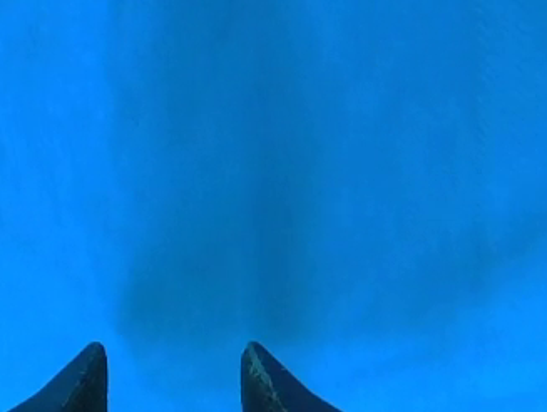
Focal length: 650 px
Prompt: Which is the far one, the spot at pixel (231, 372) or the spot at pixel (19, 30)?
(1) the spot at pixel (231, 372) (2) the spot at pixel (19, 30)
Response: 1

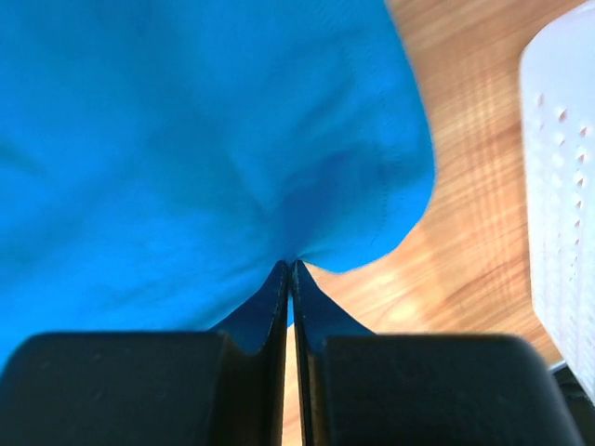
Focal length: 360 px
Prompt: Which is the far one, the spot at pixel (574, 217) or the spot at pixel (575, 57)?
(1) the spot at pixel (575, 57) (2) the spot at pixel (574, 217)
Response: 2

